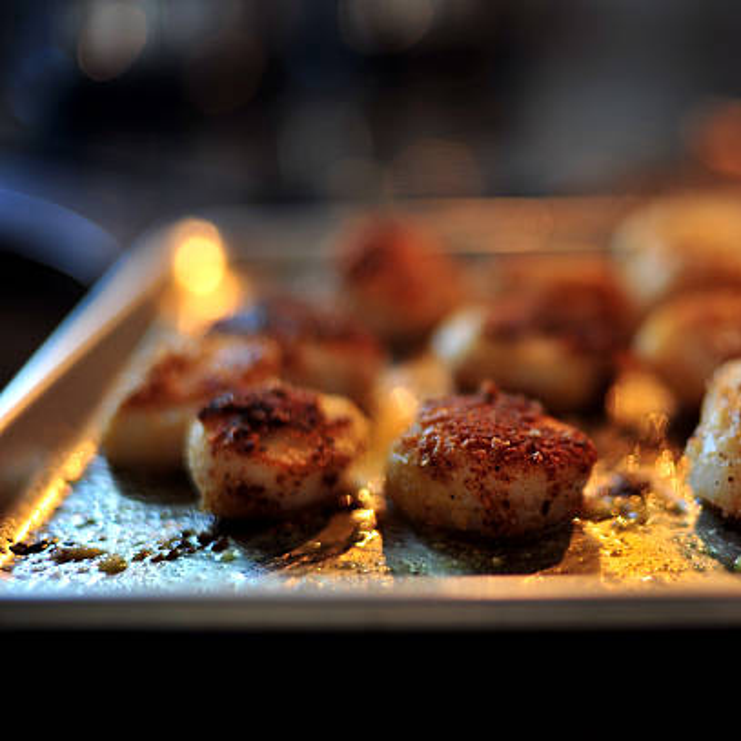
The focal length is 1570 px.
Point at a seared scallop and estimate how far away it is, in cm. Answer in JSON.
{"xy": [488, 466], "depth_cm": 31.4}
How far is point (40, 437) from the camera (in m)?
0.344
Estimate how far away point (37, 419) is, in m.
0.345
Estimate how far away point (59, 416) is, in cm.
35.4
